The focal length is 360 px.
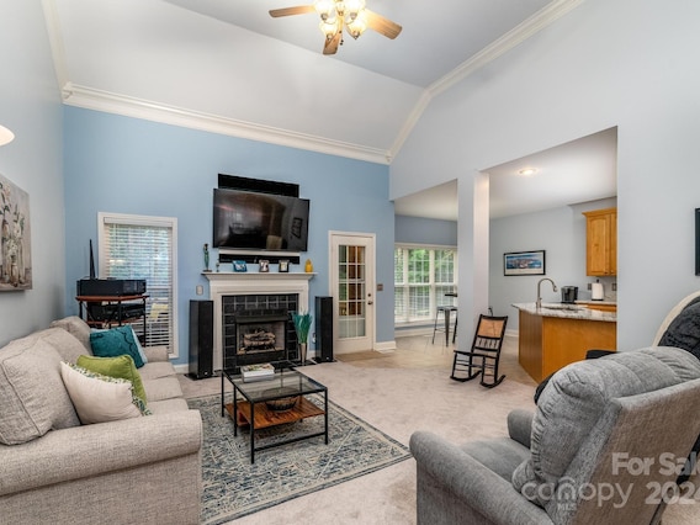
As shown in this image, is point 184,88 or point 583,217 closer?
point 184,88

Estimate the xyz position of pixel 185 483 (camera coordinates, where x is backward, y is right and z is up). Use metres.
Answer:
(-1.68, -0.77, -1.03)

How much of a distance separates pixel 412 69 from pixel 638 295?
371 cm

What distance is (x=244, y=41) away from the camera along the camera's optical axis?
4.17 meters

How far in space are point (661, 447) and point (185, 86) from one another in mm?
5263

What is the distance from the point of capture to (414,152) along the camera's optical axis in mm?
5812

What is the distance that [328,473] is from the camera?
2345 millimetres

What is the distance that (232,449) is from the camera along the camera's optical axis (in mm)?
2656

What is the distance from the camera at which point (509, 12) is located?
3771 mm

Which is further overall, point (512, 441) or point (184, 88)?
point (184, 88)

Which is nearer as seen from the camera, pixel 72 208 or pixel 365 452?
pixel 365 452

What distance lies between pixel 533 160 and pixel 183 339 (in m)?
4.89

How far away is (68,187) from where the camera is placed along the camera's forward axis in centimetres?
411

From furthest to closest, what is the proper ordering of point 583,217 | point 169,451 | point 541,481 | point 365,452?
point 583,217 → point 365,452 → point 169,451 → point 541,481

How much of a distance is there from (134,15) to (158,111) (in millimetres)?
1101

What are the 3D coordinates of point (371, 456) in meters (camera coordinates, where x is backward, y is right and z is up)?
(-2.57, 0.15, -1.38)

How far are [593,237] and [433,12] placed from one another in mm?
4513

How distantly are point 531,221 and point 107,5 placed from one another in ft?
24.5

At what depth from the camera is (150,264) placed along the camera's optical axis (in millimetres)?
4600

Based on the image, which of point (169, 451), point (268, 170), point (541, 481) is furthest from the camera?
point (268, 170)

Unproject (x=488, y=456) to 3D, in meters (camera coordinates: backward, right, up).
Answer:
(-1.62, 0.61, -0.86)

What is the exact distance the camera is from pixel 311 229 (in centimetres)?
568

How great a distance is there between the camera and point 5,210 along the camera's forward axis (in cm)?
229
